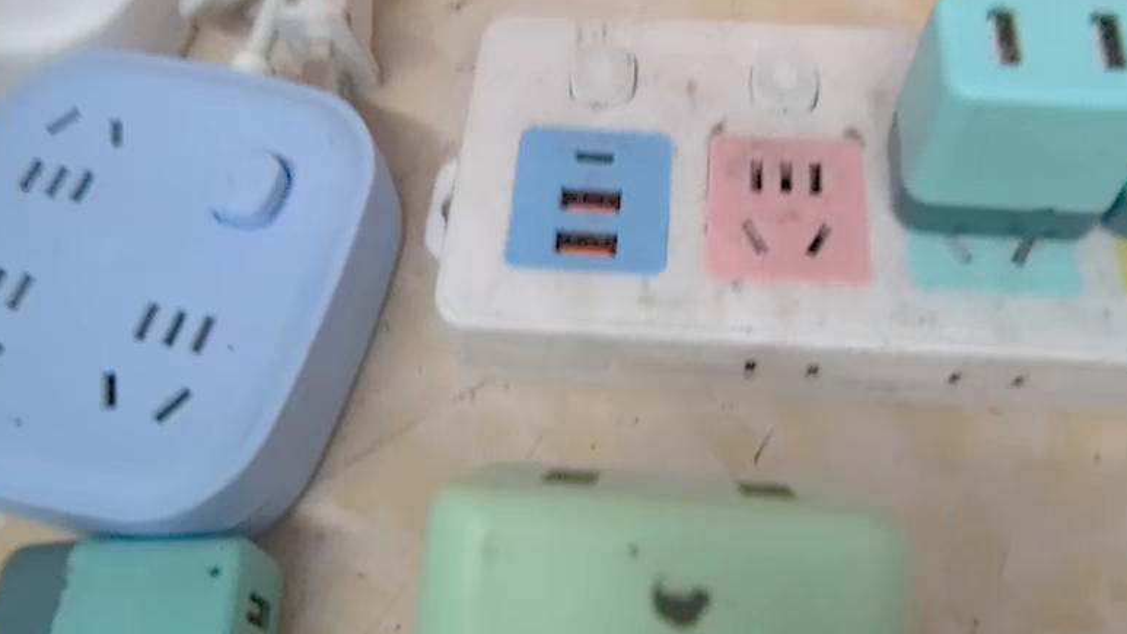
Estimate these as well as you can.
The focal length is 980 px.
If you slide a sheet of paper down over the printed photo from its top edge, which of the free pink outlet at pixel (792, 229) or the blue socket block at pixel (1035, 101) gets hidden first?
the blue socket block
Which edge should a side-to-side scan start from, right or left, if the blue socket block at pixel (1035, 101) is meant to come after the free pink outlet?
left
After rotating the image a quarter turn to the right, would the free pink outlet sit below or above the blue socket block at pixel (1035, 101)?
above
